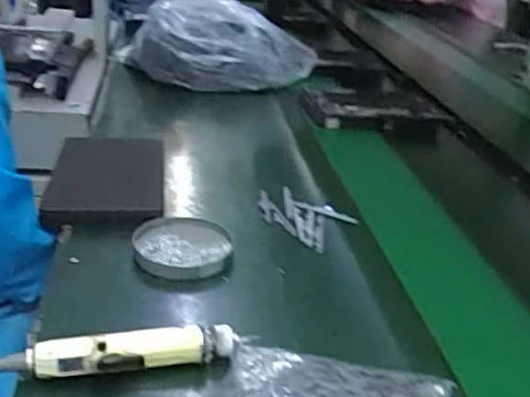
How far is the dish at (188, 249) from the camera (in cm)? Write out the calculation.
Edge pixels: (131, 248), (234, 248)
True size ≈ 12.1 cm
Size in the image = 234 - 131 = 103 px
Focal length ≈ 620 px
Distance from the camera = focal length * true size / size in the image = 620 * 12.1 / 103 = 72.8 cm
